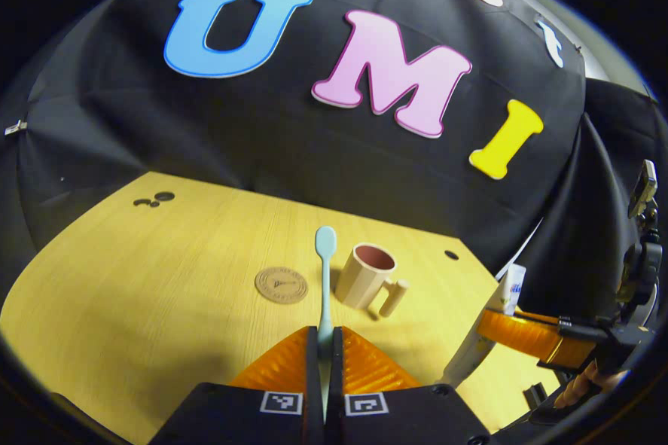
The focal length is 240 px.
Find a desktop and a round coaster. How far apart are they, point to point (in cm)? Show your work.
Desktop: at (147, 287), depth ≈ 28.2 cm
Round coaster: at (281, 284), depth ≈ 39.1 cm
Gap in the image plane ≈ 19.5 cm
Depth gap = 39.1 − 28.2 = 10.9 cm
Straight-line distance = √(gap in the image plane² + depth gap²) = √(19.5² + 10.9²) = 22.3 cm
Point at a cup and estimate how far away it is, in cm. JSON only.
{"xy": [365, 273], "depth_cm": 34.7}
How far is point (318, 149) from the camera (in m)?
0.585
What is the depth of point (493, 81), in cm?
44.0
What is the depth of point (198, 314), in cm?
28.1
